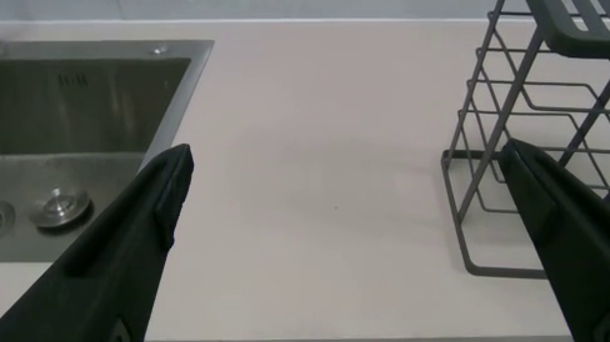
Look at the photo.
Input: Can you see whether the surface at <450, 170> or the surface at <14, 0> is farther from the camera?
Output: The surface at <14, 0>
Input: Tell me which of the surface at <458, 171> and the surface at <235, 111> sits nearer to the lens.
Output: The surface at <458, 171>
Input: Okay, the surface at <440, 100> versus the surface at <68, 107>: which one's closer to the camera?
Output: The surface at <440, 100>
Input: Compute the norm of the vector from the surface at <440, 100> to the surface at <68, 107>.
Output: 56.3 cm
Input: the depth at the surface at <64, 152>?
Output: 69.6 cm
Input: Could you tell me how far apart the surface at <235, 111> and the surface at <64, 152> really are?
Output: 36.9 cm
